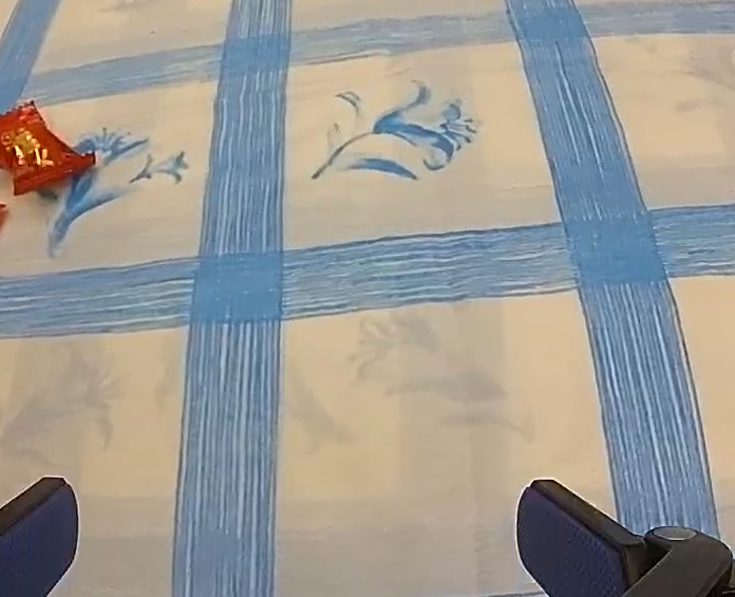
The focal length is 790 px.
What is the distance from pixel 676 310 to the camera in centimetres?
22.0

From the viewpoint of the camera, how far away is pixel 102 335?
23.8 centimetres

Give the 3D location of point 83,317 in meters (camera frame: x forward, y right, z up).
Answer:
(0.243, -0.091, -0.006)

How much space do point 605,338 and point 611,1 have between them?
15.9 cm

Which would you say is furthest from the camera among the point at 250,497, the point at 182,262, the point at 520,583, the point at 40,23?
the point at 40,23

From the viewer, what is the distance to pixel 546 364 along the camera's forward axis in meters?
0.215

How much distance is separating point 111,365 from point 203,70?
0.133 metres

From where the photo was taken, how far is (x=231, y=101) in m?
0.289

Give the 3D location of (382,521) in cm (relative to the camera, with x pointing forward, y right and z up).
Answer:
(19.6, 0.4, -5.7)

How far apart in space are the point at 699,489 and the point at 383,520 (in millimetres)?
83

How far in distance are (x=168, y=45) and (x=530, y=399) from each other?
21.4 centimetres

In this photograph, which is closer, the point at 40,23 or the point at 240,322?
the point at 240,322

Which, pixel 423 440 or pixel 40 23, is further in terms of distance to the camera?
pixel 40 23

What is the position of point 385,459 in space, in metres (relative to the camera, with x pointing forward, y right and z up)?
(0.206, 0.005, -0.042)

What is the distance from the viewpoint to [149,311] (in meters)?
0.240

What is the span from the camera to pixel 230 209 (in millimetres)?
260

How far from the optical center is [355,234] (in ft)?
0.811

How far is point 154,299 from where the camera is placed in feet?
0.798

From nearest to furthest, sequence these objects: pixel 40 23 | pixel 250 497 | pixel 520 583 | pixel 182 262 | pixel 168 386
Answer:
pixel 520 583
pixel 250 497
pixel 168 386
pixel 182 262
pixel 40 23

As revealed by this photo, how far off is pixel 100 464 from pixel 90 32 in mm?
213

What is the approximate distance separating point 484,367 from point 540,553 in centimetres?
9.7

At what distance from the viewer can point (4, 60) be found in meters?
0.330

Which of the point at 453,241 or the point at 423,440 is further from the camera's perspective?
the point at 453,241
